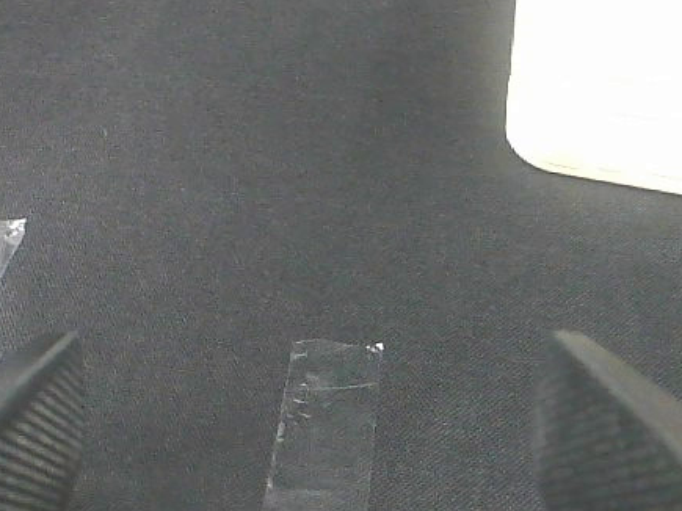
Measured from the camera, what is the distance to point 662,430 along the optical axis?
93mm

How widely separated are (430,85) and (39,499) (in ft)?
1.42

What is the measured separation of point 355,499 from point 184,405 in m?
0.09

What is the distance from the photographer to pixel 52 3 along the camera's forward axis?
55.9 centimetres

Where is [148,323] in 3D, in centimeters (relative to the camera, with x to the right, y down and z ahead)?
(-9.9, 3.5, 40.4)

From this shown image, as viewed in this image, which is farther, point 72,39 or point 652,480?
point 72,39

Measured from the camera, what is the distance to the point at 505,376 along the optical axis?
1.265 ft

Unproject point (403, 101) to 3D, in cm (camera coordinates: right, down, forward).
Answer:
(4.0, -9.8, 49.4)

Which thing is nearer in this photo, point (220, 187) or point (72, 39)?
point (220, 187)

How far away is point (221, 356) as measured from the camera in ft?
1.29

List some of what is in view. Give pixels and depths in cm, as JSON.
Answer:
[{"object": "white bin", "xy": [652, 57], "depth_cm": 36.8}]

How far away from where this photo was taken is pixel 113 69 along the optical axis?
1.694ft

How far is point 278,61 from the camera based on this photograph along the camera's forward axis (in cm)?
51.8

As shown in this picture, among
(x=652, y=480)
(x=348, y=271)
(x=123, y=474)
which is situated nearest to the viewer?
(x=652, y=480)

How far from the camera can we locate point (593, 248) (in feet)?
1.40

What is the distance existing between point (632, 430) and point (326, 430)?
283mm

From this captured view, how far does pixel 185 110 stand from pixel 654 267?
0.29m

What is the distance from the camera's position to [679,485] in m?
0.09
